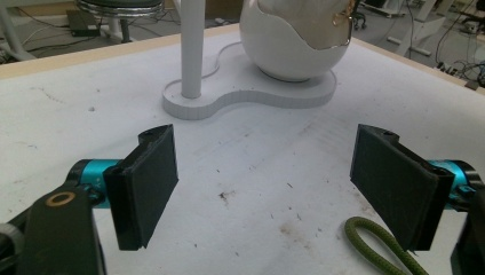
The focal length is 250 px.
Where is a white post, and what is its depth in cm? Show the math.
Pixel: (192, 16)
Endpoints: (182, 49), (203, 49)
Size in pixels = 203 - 182 = 21 px
Real size: about 1.8 cm
Depth = focal length * real size / size in pixels = 250 * 1.8 / 21 = 21.4 cm
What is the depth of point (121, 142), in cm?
21.1
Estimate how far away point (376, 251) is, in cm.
17.2
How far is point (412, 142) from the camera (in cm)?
28.3
